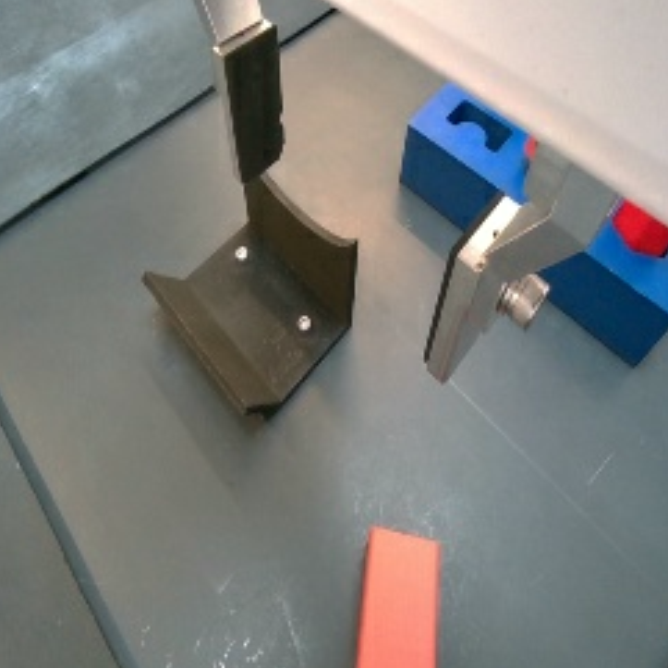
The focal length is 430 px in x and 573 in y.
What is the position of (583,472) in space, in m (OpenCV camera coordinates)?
(0.171, 0.071, 0.300)

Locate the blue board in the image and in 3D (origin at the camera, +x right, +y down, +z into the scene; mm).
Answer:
(478,167), at (117, -102, 354)

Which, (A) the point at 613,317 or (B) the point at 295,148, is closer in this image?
(A) the point at 613,317

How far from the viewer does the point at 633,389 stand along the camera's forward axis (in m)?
0.33

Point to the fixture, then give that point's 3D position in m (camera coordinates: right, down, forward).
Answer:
(253, 320), at (-0.063, -0.008, 0.338)

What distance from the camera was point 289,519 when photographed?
28.2 centimetres

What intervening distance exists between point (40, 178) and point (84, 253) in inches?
3.03

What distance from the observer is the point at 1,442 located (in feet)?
0.94

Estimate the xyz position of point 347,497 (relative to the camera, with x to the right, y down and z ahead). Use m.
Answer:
(0.009, 0.082, 0.289)

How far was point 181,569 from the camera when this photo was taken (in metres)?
0.27

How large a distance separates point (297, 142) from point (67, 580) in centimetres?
34.0

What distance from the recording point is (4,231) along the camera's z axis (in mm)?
380

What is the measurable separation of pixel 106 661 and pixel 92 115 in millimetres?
358

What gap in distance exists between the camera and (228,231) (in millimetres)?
386

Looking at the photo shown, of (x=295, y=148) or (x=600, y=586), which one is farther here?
(x=295, y=148)

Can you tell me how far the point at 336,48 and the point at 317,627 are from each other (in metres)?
0.46

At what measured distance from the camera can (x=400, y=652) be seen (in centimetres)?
23.0

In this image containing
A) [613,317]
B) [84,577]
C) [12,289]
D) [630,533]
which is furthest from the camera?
[12,289]

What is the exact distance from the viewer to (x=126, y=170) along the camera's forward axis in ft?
1.36
